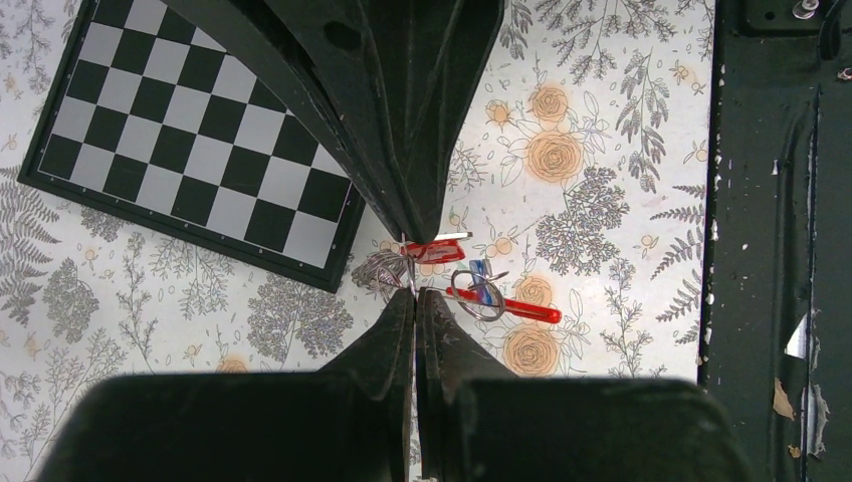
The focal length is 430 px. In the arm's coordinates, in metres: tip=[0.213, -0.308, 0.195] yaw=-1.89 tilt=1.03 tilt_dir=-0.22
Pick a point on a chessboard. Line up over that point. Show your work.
Chessboard: at (173, 146)
Where the gripper would land: (465, 305)
Offset right in the picture ≈ -0.239 m
Offset up in the picture ≈ 0.131 m
Picture right, in the arm's axes = (cos(yaw), sin(yaw)) = (cos(-1.89), sin(-1.89)) = (-0.314, -0.949)
Picture up, in the arm's axes = (-sin(yaw), cos(yaw)) = (0.949, -0.314)
Move = offset right * picture right + offset up * picture up = -0.239 * (-0.314, -0.949) + 0.131 * (0.949, -0.314) = (0.199, 0.186) m
Target = tip + move = (0.213, -0.308) + (0.199, 0.186) = (0.412, -0.122) m
Length of the move = sqrt(0.199^2 + 0.186^2) = 0.272 m
Lined up before the move (within 0.02 m)? 0.272 >= 0.02, so no
